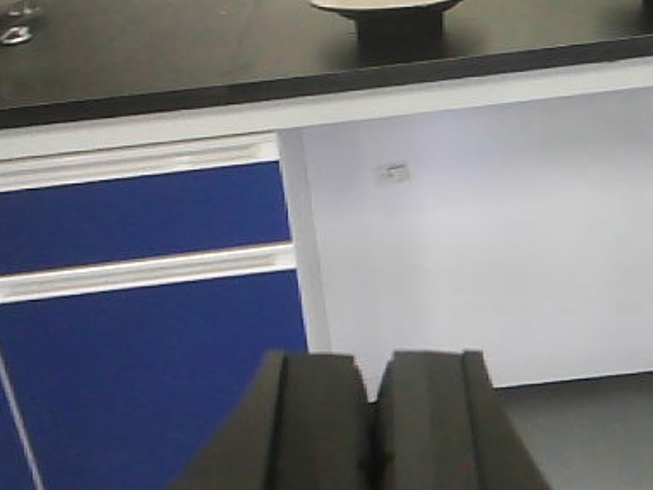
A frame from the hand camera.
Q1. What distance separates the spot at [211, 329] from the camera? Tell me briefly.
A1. Close to 43.8 inches.

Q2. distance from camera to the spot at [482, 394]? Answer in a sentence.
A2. It's roughly 4.1 inches from the lens.

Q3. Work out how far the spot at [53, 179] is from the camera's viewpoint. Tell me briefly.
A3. Estimated at 40.3 inches.

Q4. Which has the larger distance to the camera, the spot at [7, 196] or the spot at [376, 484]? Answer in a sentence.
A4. It's the spot at [7, 196].

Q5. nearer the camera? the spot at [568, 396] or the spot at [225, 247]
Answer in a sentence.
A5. The spot at [225, 247] is closer.

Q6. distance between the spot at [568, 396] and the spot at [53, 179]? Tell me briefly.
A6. roughly 39.9 inches

